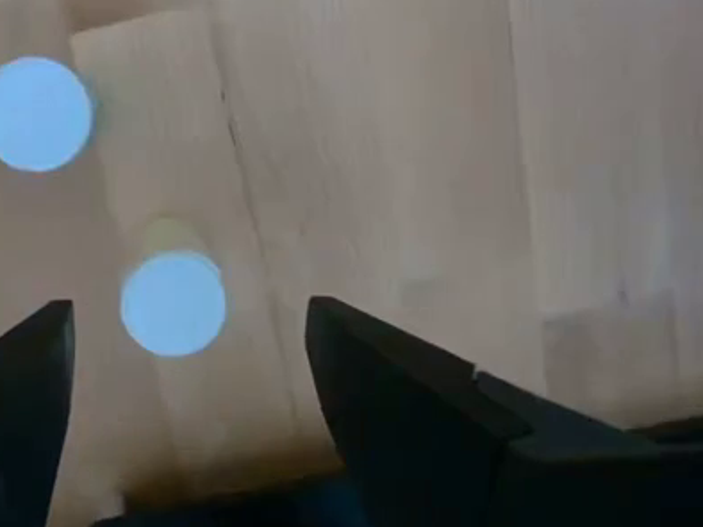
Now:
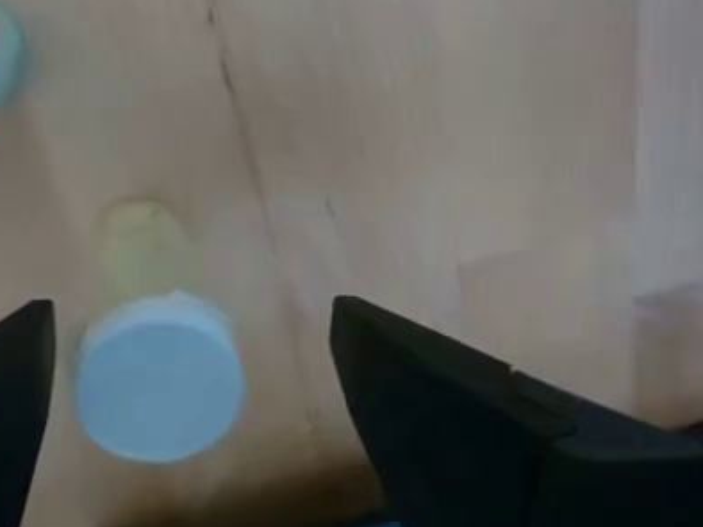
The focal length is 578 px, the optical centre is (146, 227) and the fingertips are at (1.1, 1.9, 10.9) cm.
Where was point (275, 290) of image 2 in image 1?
[262, 288]
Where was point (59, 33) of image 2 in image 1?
[123, 99]
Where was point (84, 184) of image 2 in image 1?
[131, 202]
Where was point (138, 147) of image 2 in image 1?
[170, 179]
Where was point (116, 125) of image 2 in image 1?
[156, 163]
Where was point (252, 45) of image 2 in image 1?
[251, 116]
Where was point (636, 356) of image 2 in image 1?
[546, 365]
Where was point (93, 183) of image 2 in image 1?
[137, 200]
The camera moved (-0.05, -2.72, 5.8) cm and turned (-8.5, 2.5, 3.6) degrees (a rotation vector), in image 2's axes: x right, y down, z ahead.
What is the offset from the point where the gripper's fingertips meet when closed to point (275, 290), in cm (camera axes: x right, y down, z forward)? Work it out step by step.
Same point in image 1: (262, 288)
Lens distortion: small
Without the rotation = (262, 288) rotated by (8.5, -2.5, -3.6) degrees = (236, 195)
Parallax in y = 195 - 290 = -95 px
Pixels from centre = 195 - 227 = -32 px
Depth = (focal length × move down - pixels from centre × move ahead) / parallax = (578 × (-2.72) - (-32) × 5.8) / (-95) = (-1572.16 - (-185.6)) / (-95) = -1386.56 / (-95) = 14.6 cm
Right of the camera = (x - centre x) × depth / focal length = (275 - 146) × 14.6 / 578 = 3.3 cm
Down from the camera = (y - centre y) × depth / focal length = (290 - 227) × 14.6 / 578 = 1.6 cm
From the fingertips = (right, down, depth) - fingertips = (3.3, 1.6, 14.6) - (1.1, 1.9, 10.9) = (2.2, -0.3, 3.7) cm
Would the fingertips close on that exact spot? no
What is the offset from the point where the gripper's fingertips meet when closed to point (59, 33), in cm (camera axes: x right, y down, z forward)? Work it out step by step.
Same point in image 1: (123, 99)
Lens distortion: small
Without the rotation = (123, 99) rotated by (8.5, -2.5, -3.6) degrees = (85, 7)
Parallax in x = 85 - 59 = 26 px
Pixels from centre = 85 - 146 = -61 px
Depth = (focal length × move right - pixels from centre × move ahead) / parallax = (578 × (-0.05) - (-61) × 5.8) / 26 = (-28.9 - (-353.8)) / 26 = 324.9 / 26 = 12.5 cm
Right of the camera = (x - centre x) × depth / focal length = (59 - 146) × 12.5 / 578 = -1.9 cm
Down from the camera = (y - centre y) × depth / focal length = (33 - 227) × 12.5 / 578 = -4.2 cm
From the fingertips = (right, down, depth) - fingertips = (-1.9, -4.2, 12.5) - (1.1, 1.9, 10.9) = (-3.0, -6.1, 1.6) cm
Would the fingertips close on that exact spot? no
